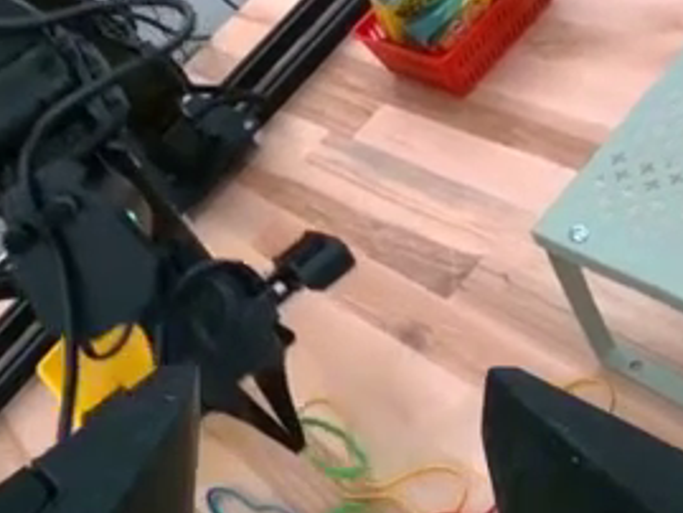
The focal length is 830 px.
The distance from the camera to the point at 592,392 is 50.4 centimeters.
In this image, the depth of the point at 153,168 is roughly 79.0 centimeters.
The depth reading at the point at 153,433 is 8.2 centimeters.
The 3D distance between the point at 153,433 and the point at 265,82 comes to 74.9 centimeters.
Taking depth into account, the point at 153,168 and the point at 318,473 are 37.6 centimeters apart.
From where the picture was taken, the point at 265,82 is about 80.5 centimeters away.
